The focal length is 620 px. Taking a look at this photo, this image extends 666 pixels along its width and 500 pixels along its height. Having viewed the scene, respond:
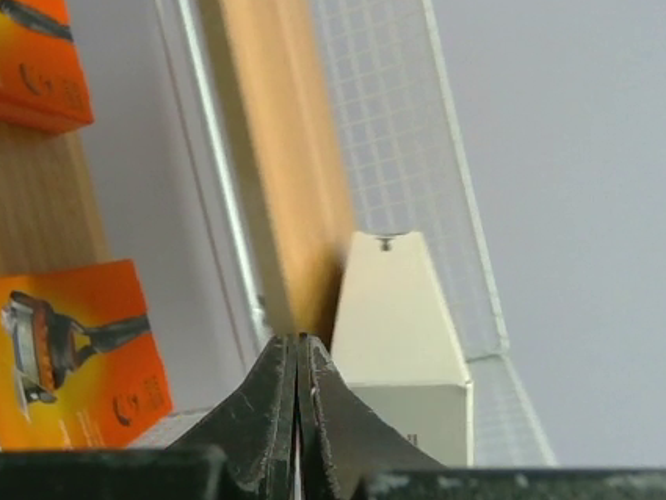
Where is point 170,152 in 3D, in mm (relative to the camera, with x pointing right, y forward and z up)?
(-121, 455, 72)

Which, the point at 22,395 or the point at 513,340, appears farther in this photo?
the point at 513,340

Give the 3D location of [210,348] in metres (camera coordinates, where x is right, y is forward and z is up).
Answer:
(-0.093, 0.463, -0.075)

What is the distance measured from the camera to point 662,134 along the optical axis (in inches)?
16.41

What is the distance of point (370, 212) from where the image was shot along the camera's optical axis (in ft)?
1.227

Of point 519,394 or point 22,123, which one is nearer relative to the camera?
point 519,394

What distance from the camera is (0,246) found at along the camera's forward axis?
0.981 ft

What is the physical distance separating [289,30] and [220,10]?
107 millimetres

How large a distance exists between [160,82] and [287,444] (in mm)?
411

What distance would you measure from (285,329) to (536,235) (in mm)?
294

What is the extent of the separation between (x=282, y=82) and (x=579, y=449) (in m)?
0.348

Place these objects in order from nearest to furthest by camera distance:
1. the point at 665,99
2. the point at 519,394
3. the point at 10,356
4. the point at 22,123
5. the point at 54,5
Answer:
the point at 10,356, the point at 519,394, the point at 22,123, the point at 54,5, the point at 665,99

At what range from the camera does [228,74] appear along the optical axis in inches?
7.31

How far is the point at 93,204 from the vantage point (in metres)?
0.394

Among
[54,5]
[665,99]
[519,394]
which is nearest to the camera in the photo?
[519,394]

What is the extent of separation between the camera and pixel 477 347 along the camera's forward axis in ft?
1.204

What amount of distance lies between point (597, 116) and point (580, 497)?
43.5cm

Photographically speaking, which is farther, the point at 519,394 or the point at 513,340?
the point at 513,340

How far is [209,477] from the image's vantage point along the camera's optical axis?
0.033 m

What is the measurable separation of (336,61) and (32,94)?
0.563 ft

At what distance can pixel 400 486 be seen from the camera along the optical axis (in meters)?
0.032

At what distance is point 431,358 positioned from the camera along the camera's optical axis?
18.1cm

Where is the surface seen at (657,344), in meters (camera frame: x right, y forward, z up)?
(0.221, 0.427, -0.064)
